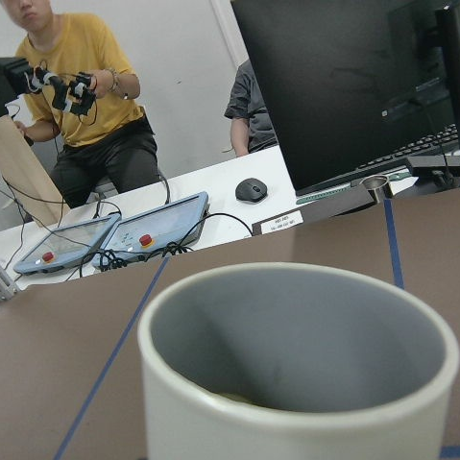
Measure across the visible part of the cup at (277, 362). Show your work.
Real span ≈ 8.4 cm
Endpoints: (142, 362), (458, 362)
Span in the image = 458 - 142 = 316 px
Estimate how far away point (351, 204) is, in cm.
78.5
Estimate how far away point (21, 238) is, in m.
1.628
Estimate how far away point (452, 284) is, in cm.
49.5
